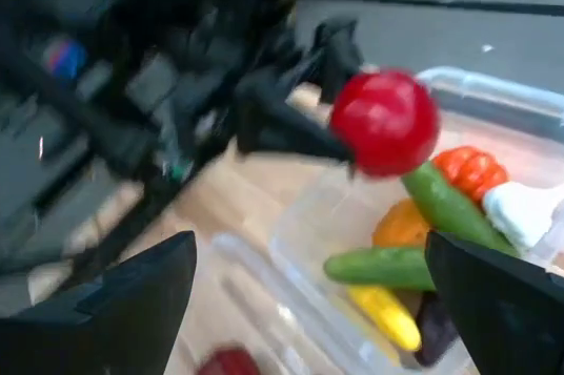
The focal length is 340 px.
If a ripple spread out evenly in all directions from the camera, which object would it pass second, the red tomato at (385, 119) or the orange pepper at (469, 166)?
the orange pepper
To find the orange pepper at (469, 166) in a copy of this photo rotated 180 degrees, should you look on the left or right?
left
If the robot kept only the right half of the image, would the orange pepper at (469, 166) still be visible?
yes
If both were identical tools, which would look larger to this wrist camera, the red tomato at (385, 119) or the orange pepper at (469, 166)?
the red tomato
